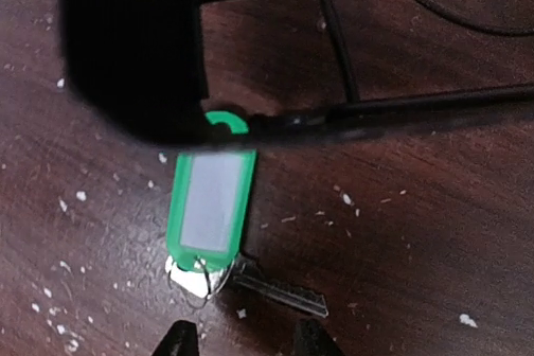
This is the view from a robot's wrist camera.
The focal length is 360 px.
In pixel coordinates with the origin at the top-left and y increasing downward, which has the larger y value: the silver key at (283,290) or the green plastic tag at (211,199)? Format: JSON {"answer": "the silver key"}
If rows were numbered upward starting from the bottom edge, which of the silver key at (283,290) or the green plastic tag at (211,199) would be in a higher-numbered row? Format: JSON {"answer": "the green plastic tag"}
